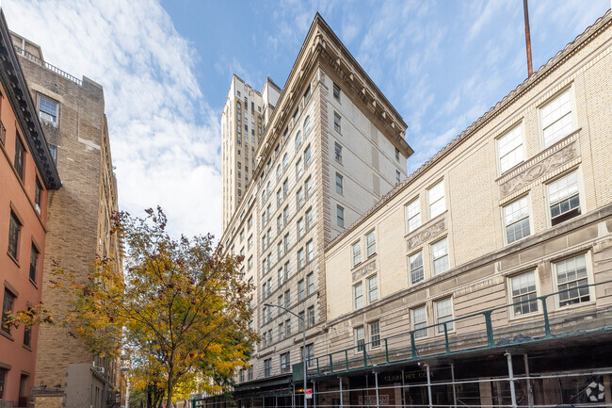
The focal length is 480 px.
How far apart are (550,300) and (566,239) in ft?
7.25

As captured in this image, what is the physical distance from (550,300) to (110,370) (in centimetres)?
4575

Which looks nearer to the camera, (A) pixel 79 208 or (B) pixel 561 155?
(B) pixel 561 155

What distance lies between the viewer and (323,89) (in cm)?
4331

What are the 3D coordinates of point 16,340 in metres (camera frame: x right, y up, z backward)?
(-13.83, -6.52, -22.75)

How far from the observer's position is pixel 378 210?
29.9 m

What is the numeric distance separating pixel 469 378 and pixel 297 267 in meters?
25.9

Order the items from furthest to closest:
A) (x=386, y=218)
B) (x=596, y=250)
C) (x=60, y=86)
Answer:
1. (x=60, y=86)
2. (x=386, y=218)
3. (x=596, y=250)

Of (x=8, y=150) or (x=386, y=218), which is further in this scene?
(x=386, y=218)

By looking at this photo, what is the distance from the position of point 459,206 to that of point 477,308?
4867mm

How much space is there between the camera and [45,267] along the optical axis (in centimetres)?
2936

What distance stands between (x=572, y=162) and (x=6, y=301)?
941 inches

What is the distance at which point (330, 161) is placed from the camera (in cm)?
4141

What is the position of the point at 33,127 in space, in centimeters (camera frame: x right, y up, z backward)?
(-1416, 396, -2473)

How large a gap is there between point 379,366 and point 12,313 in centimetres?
1683

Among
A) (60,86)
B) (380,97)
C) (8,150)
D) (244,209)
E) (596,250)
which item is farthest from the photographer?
(244,209)

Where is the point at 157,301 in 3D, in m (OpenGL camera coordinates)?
(-6.68, -4.41, -21.47)

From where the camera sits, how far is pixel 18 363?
23141mm

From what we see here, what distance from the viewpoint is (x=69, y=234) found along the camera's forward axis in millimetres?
31078

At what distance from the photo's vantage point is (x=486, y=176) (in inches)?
829

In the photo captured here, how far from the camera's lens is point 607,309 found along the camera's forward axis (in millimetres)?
14492

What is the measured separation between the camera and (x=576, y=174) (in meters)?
16.9

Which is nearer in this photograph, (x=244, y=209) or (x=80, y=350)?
(x=80, y=350)
